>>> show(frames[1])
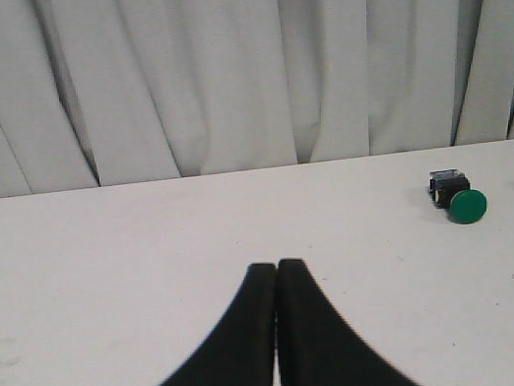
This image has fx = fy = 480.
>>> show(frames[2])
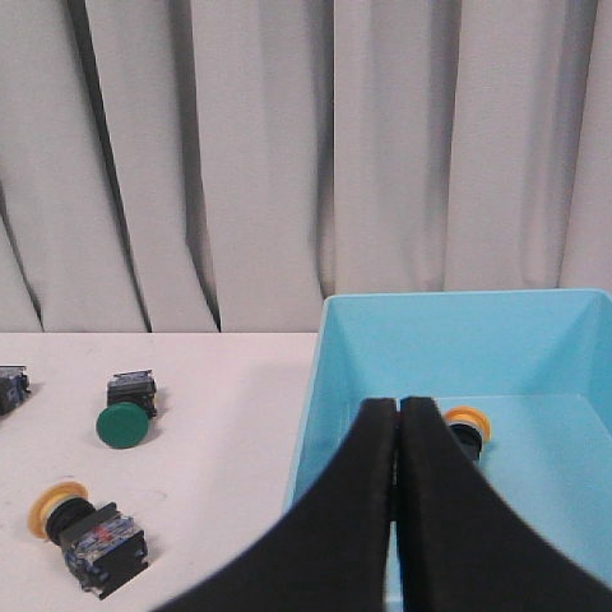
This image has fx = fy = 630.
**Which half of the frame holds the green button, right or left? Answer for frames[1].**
right

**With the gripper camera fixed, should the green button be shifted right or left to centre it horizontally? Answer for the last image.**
right

